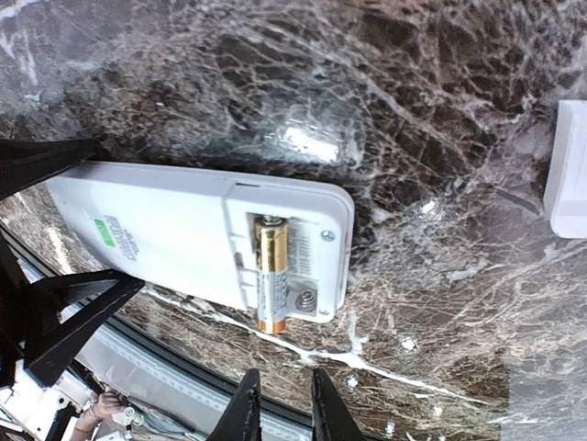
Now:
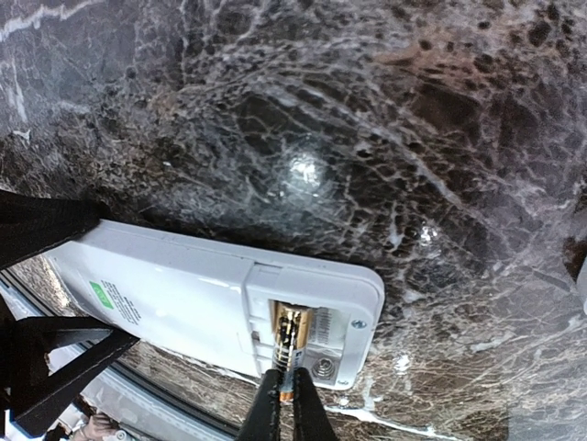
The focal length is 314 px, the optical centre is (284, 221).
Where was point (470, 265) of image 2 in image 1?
[430, 181]
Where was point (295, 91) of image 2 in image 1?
[260, 29]
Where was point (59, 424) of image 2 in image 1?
[70, 403]
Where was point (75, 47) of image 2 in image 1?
[81, 12]
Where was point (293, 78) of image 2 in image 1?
[258, 19]
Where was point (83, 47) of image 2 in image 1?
[87, 12]
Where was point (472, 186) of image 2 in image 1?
[420, 101]
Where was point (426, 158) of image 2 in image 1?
[375, 77]
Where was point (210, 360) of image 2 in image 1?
[199, 291]
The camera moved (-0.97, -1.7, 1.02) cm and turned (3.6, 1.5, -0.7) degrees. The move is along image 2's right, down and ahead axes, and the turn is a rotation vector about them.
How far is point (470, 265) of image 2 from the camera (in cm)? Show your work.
Match in image 1: (430, 181)
Lens distortion: too large to triangulate
Depth ≈ 7.2 cm
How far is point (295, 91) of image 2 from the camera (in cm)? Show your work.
Match in image 1: (260, 29)
Lens distortion: too large to triangulate
Depth ≈ 6.2 cm
